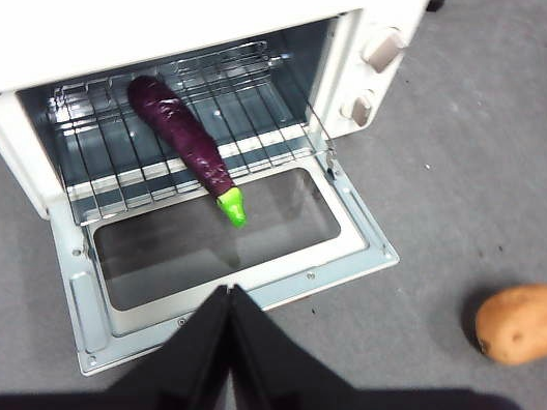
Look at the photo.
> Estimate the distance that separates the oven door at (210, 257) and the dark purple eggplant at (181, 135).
13.6 centimeters
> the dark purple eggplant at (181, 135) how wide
3.3 centimeters
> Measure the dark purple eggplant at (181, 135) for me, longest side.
15.2 centimeters
